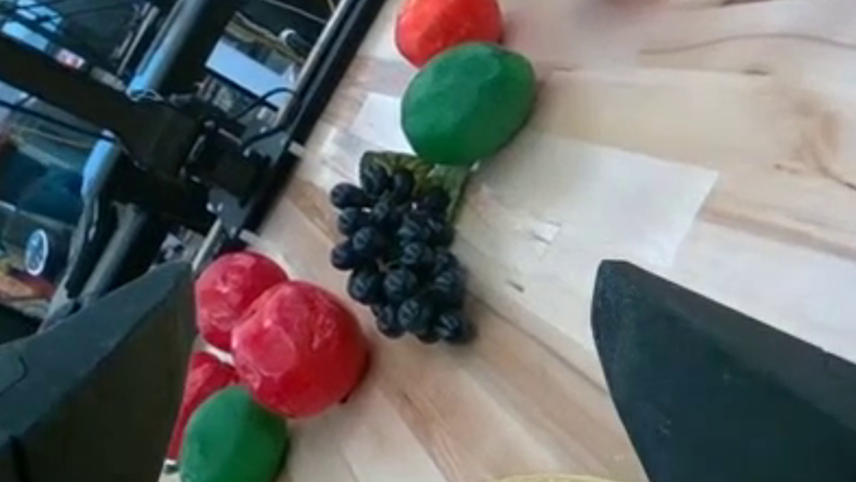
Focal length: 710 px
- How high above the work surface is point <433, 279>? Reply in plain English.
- Measured up from the work surface, point <433, 279> is at 0.9 in.
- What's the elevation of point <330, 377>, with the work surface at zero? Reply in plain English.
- Point <330, 377> is 0.8 in above the work surface.
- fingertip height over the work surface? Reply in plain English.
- The fingertips are 6.6 in off the work surface.
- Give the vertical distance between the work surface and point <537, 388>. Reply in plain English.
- Relative to the work surface, the height of point <537, 388> is 0.0 in.
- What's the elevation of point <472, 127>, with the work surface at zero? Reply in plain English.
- Point <472, 127> is 1.2 in above the work surface.
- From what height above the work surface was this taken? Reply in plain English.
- The camera is 8.8 in above the work surface.
